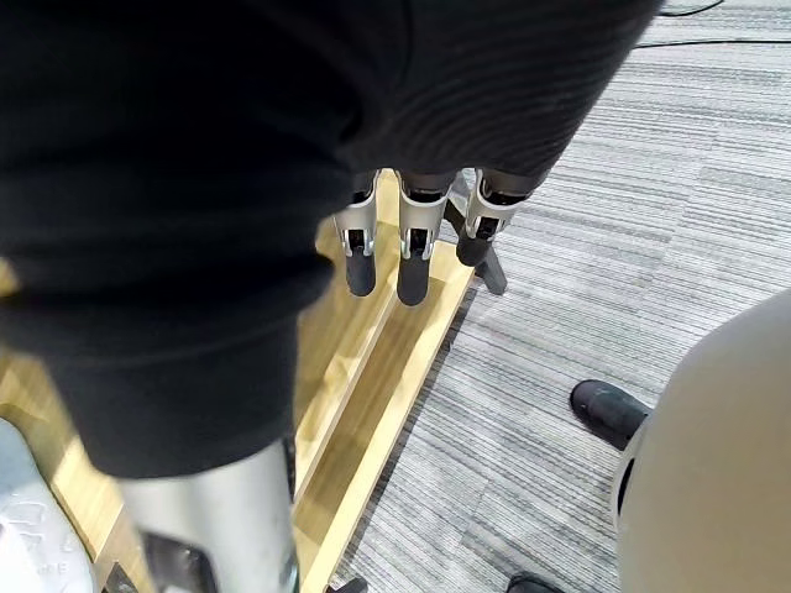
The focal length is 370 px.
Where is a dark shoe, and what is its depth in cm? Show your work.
Location: (606, 408)
Endpoints: (591, 430), (618, 389)
Apparent size = √((618 - 591)² + (430 - 389)²) = 49 px
True size ≈ 6.3 cm
Depth = focal length × true size / apparent size = 370 × 6.3 / 49 = 47.6 cm
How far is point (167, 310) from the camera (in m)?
0.046
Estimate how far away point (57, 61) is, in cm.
3.6
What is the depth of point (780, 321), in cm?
12.7
